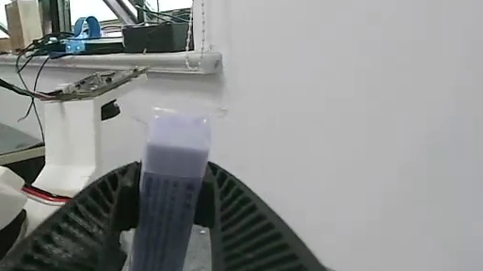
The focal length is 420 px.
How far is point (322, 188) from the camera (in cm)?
57.7
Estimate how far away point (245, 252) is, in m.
0.091
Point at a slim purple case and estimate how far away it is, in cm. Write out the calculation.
Pixel: (166, 236)
Edges: (140, 203), (193, 213)
Span in pixels = sqrt((193 - 140)^2 + (213 - 203)^2) = 54 px
Real span: about 1.6 cm
Depth = focal length * real span / span in pixels = 420 * 1.6 / 54 = 12.4 cm
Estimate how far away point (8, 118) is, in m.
1.790
